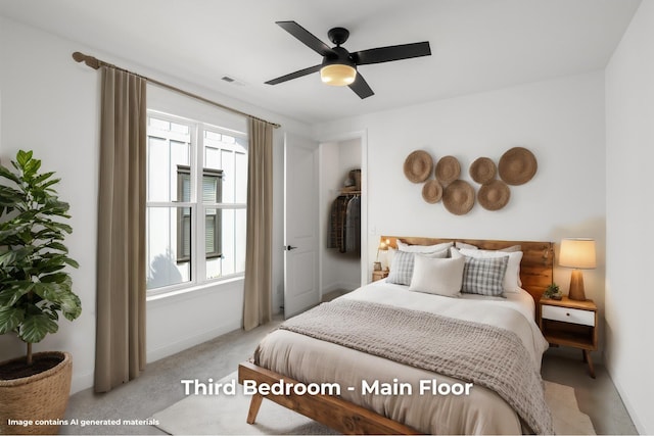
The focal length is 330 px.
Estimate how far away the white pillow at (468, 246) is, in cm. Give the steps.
Edge pixels: (454, 244), (478, 248)
Real span ≈ 25.8 cm
Span in pixels = √((478 − 454)² + (248 − 244)²) = 24 px
Distance from the camera = focal length × real span / span in pixels = 330 × 25.8 / 24 = 354.8 cm
